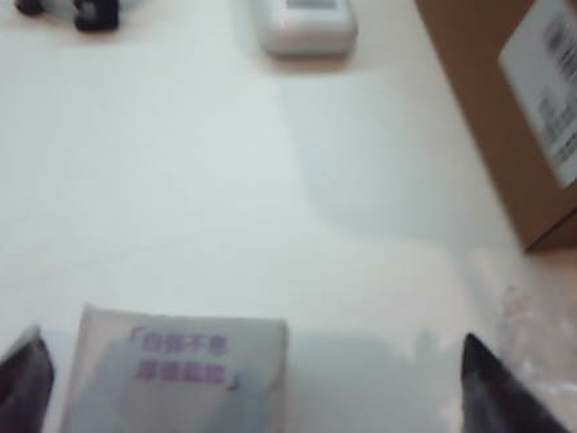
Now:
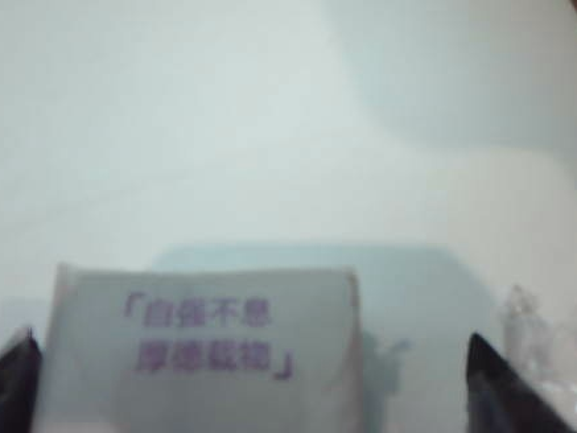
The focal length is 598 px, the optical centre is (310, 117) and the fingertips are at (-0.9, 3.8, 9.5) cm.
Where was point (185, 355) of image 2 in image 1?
[168, 371]
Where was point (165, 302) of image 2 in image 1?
[157, 335]
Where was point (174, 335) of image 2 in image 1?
[162, 357]
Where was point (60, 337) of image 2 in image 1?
[84, 354]
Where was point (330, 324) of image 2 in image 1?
[266, 356]
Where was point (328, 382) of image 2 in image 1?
[261, 394]
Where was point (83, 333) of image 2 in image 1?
[101, 352]
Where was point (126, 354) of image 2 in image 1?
[129, 367]
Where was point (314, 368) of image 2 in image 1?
[253, 385]
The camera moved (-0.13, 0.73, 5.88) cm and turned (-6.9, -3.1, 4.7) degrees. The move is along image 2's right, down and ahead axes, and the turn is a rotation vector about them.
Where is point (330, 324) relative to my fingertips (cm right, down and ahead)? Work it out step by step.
Match in image 1: (266, 356)
Lens distortion: small
Corrected for the turn = (266, 356) rotated by (6.9, 3.1, -4.7) degrees = (316, 277)
Parallax in y = 277 - 324 = -47 px
Pixels from centre = 277 - 117 = 160 px
Depth = (focal length * move down - pixels from centre * move ahead) / parallax = (598 * 0.73 - 160 * 5.88) / (-47) = (436.54 - 940.8) / (-47) = -504.26 / (-47) = 10.7 cm
Right of the camera = (x - centre x) * depth / focal length = (330 - 310) * 10.7 / 598 = 0.4 cm
Down from the camera = (y - centre y) * depth / focal length = (324 - 117) * 10.7 / 598 = 3.7 cm
From the fingertips = (right, down, depth) - fingertips = (0.4, 3.7, 10.7) - (-0.9, 3.8, 9.5) = (1.3, -0.1, 1.2) cm
Between the fingers? maybe
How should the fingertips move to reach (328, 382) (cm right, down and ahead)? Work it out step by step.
Match in image 1: (261, 394)
Lens distortion: small
Corrected for the turn = (261, 394) rotated by (6.9, 3.1, -4.7) degrees = (314, 312)
Parallax in y = 312 - 382 = -70 px
Pixels from centre = 312 - 117 = 195 px
Depth = (focal length * move down - pixels from centre * move ahead) / parallax = (598 * 0.73 - 195 * 5.88) / (-70) = (436.54 - 1146.6) / (-70) = -710.06 / (-70) = 10.1 cm
Right of the camera = (x - centre x) * depth / focal length = (328 - 310) * 10.1 / 598 = 0.3 cm
Down from the camera = (y - centre y) * depth / focal length = (382 - 117) * 10.1 / 598 = 4.5 cm
From the fingertips = (right, down, depth) - fingertips = (0.3, 4.5, 10.1) - (-0.9, 3.8, 9.5) = (1.2, 0.7, 0.6) cm
Between the fingers? yes
